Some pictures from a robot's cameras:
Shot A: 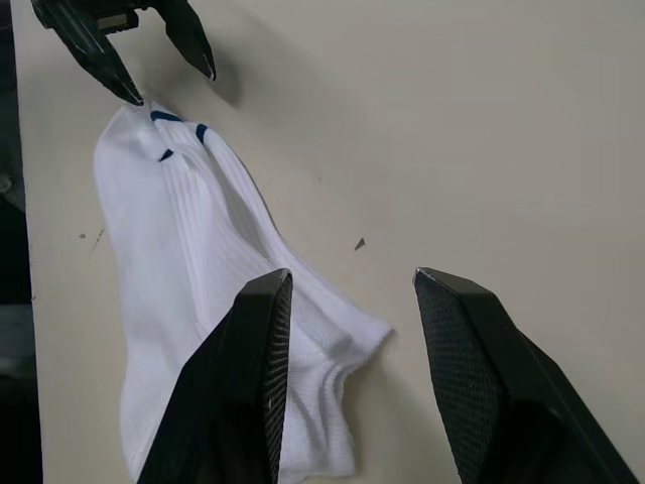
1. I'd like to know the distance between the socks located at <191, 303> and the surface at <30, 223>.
14 cm.
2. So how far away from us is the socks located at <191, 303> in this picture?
18 cm.
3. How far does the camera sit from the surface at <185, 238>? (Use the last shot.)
20 cm.
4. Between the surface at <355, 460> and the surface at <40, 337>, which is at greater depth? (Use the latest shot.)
The surface at <40, 337>.
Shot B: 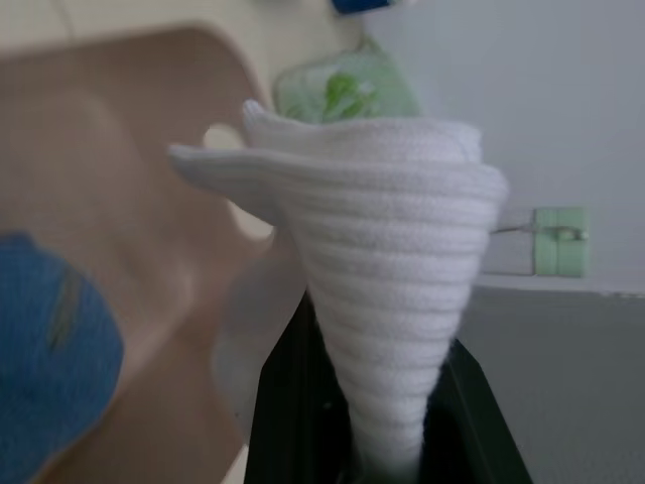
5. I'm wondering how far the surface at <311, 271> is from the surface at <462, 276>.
2 cm.
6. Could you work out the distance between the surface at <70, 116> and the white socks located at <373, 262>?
21 cm.
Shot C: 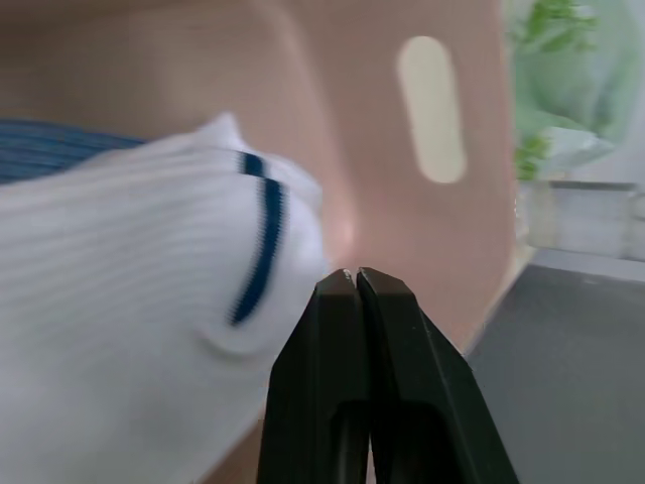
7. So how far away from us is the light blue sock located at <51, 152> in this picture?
10 cm.
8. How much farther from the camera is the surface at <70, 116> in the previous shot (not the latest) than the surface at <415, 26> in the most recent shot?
4 cm.
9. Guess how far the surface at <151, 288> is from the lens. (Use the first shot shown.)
19 cm.
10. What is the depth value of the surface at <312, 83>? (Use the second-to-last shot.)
35 cm.
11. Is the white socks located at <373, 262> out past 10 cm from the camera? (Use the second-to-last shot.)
No.
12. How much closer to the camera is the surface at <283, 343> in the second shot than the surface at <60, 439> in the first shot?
10 cm.
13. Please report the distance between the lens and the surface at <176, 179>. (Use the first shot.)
22 cm.
